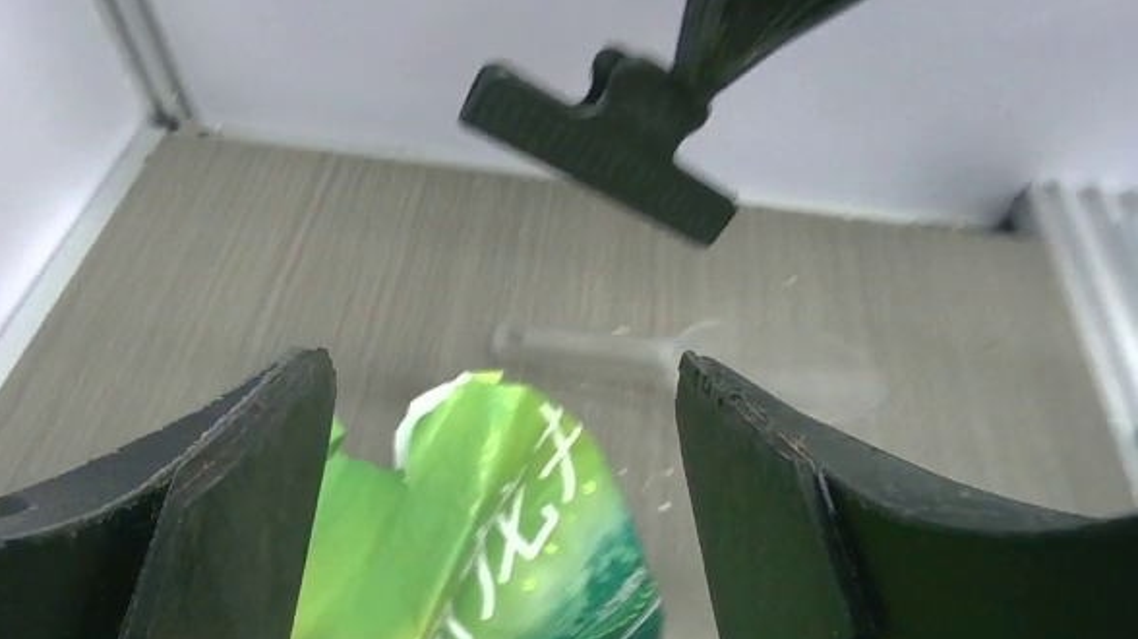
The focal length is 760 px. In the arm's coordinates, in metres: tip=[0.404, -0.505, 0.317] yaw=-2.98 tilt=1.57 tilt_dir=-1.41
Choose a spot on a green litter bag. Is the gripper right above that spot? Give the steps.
Green litter bag: at (482, 603)
Going straight down, the gripper lands at: (518, 593)
Error right in the image: about -0.012 m
Error up in the image: about -0.005 m
Image right, in the arm's axes = (cos(yaw), sin(yaw)) = (cos(-2.98), sin(-2.98)) = (-0.987, -0.161)
Image up, in the arm's axes = (-sin(yaw), cos(yaw)) = (0.161, -0.987)
Move = error right * image right + error up * image up = -0.012 * (-0.987, -0.161) + (-0.005) * (0.161, -0.987) = (0.011, 0.007) m
New position = tip + move = (0.404, -0.505) + (0.011, 0.007) = (0.415, -0.498) m
Distance to move = sqrt(0.011^2 + 0.007^2) = 0.013 m
Lined up (within 0.02 m)? 0.013 < 0.02, so yes
